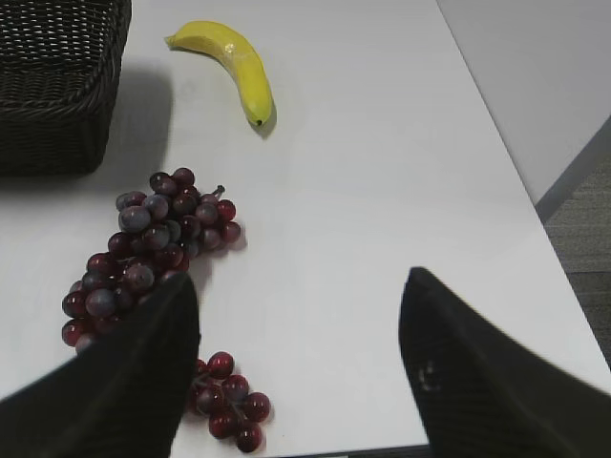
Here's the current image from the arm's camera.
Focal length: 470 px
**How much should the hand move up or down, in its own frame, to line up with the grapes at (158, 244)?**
3.0 inches down

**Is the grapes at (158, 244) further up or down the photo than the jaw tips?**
Up

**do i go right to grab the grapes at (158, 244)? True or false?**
False

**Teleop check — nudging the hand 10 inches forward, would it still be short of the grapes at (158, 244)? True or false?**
False

